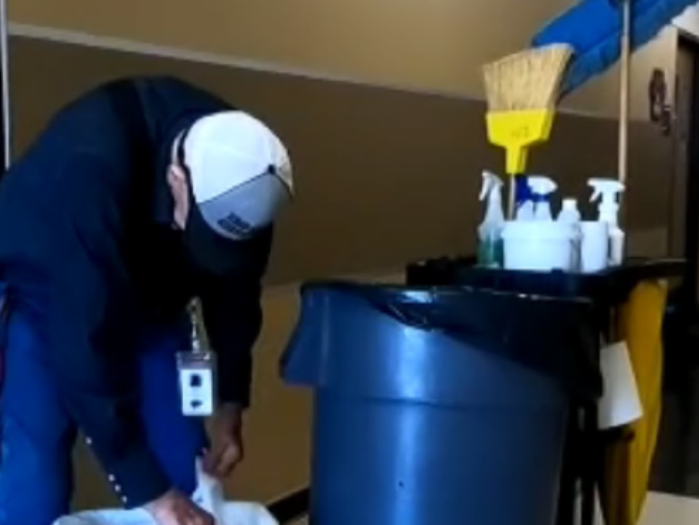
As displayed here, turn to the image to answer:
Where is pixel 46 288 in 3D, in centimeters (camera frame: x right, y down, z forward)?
(-46, 4, 182)

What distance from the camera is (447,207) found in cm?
428

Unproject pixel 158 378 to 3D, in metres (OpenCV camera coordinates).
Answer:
(-0.33, 0.20, 2.04)

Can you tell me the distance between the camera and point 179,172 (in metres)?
1.83

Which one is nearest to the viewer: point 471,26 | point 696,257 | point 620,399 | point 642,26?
point 620,399

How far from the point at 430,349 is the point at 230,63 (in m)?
1.41

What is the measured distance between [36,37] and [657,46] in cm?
503

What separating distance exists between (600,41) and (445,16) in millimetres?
1380

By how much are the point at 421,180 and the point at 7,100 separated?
1.92 meters

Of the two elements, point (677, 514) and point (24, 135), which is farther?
point (677, 514)

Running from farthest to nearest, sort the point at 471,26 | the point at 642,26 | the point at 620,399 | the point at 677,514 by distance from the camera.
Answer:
the point at 471,26
the point at 677,514
the point at 642,26
the point at 620,399

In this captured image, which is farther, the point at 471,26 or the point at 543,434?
the point at 471,26

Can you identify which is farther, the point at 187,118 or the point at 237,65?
the point at 237,65

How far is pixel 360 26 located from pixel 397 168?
0.49 meters

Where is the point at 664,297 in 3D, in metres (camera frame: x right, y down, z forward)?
(0.72, 0.08, 2.65)

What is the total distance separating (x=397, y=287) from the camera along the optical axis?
1978 mm

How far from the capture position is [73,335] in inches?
67.5

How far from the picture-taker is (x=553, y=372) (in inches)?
76.4

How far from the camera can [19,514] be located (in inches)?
77.7

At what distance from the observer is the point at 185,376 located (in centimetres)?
196

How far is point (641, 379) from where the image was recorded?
2.55 meters

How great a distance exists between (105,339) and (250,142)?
361 mm

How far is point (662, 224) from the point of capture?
7.20 meters
